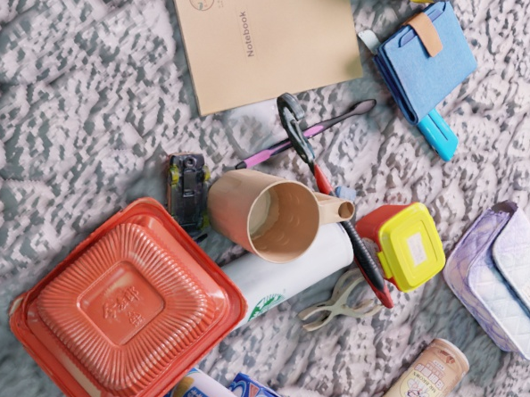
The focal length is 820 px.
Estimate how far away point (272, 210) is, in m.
0.811
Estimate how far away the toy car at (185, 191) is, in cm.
83.8
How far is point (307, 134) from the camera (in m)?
0.912
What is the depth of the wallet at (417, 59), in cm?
96.8
